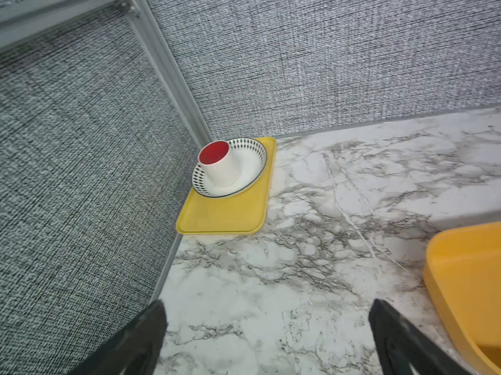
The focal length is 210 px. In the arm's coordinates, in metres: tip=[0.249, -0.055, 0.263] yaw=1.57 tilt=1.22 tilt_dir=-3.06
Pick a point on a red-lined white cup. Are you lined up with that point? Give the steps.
Red-lined white cup: pixel (217, 160)
Spot straight below the gripper: (308, 366)
Offset right in the picture ≈ -0.151 m
Offset up in the picture ≈ 0.345 m
Picture right, in the arm's axes = (cos(yaw), sin(yaw)) = (cos(1.57), sin(1.57)) = (0.001, 1.000)
Picture up, in the arm's axes = (-sin(yaw), cos(yaw)) = (-1.000, 0.001)
Move = offset right × picture right + offset up × picture up = -0.151 × (0.001, 1.000) + 0.345 × (-1.000, 0.001) = (-0.345, -0.151) m
Goal = tip + move = (0.249, -0.055) + (-0.345, -0.151) = (-0.096, -0.206) m
Distance to move = √((-0.345)² + (-0.151)²) = 0.377 m
Lined up (within 0.02 m)? 0.377 ≥ 0.02, so no
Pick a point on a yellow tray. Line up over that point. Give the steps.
Yellow tray: pixel (234, 215)
Spot straight below the gripper: (308, 366)
Offset right in the picture ≈ -0.128 m
Offset up in the picture ≈ 0.252 m
Picture right, in the arm's axes = (cos(yaw), sin(yaw)) = (cos(1.57), sin(1.57)) = (0.001, 1.000)
Picture up, in the arm's axes = (-sin(yaw), cos(yaw)) = (-1.000, 0.001)
Move = offset right × picture right + offset up × picture up = -0.128 × (0.001, 1.000) + 0.252 × (-1.000, 0.001) = (-0.252, -0.128) m
Goal = tip + move = (0.249, -0.055) + (-0.252, -0.128) = (-0.003, -0.183) m
Distance to move = √((-0.252)² + (-0.128)²) = 0.283 m
Lined up to begin with (within 0.02 m)? 0.283 ≥ 0.02, so no
